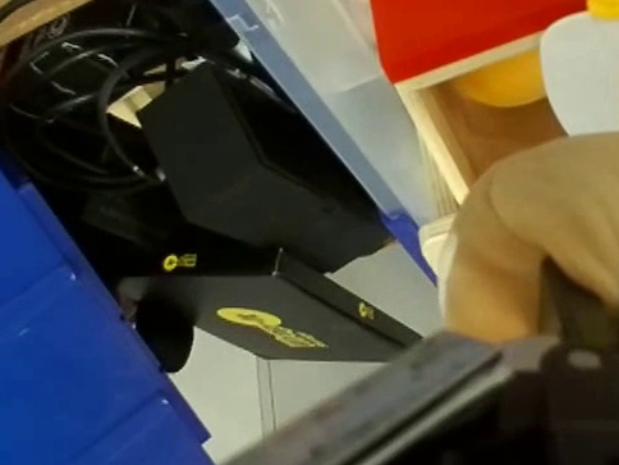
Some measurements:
The straight-line distance between the surface at (x=435, y=14) and the surface at (x=572, y=352) is 18.7 cm.
Between the surface at (x=572, y=352) and the surface at (x=36, y=340), the one lying at greater depth is the surface at (x=36, y=340).
From the camera's viewpoint, the closer of the surface at (x=435, y=14) and the surface at (x=35, y=108) is the surface at (x=435, y=14).
In this image, the depth of the surface at (x=56, y=5) is roughly 54.5 cm.
In this image, the depth of the surface at (x=531, y=119) is roughly 34.9 cm.
